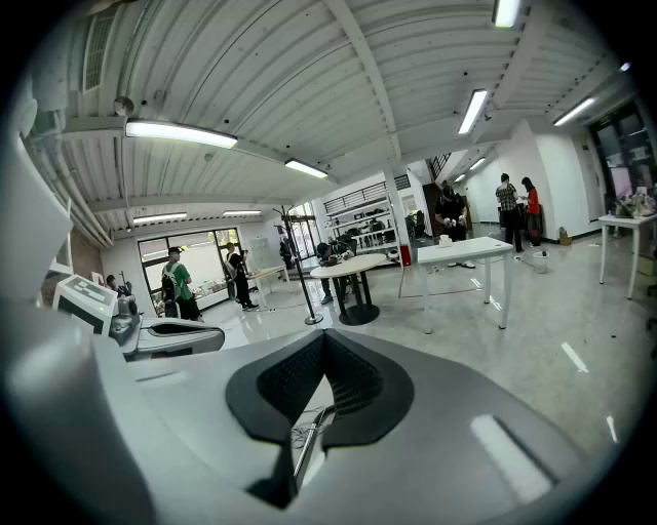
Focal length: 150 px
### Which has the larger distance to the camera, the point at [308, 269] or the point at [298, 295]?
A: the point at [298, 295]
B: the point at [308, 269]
B: the point at [308, 269]

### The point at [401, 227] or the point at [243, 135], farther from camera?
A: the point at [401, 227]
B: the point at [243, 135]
A: the point at [401, 227]

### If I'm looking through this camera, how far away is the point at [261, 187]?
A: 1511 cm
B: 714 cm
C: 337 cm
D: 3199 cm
C: 337 cm

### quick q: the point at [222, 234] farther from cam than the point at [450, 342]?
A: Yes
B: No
A: Yes

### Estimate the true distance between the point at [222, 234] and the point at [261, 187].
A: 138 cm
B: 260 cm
B: 260 cm

